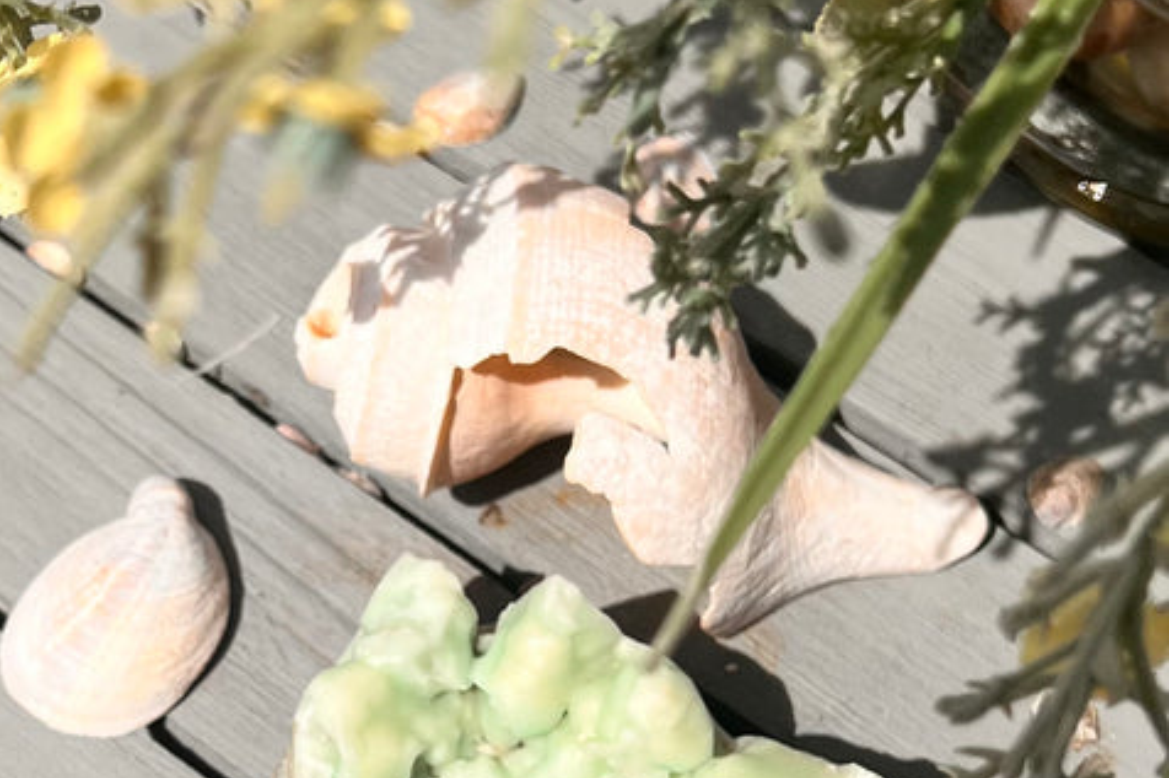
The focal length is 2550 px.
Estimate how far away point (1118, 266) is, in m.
0.673
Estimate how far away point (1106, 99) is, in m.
0.602
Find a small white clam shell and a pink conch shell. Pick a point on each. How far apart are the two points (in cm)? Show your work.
Small white clam shell: at (119, 619), depth ≈ 65.3 cm
Pink conch shell: at (598, 376), depth ≈ 63.1 cm
Gap across the image ≈ 13.6 cm
Depth gap = 65.3 - 63.1 = 2.2 cm
Straight-line distance = √(gap across the image² + depth gap²) = √(13.6² + 2.2²) = 13.8 cm
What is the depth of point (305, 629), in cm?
67.5
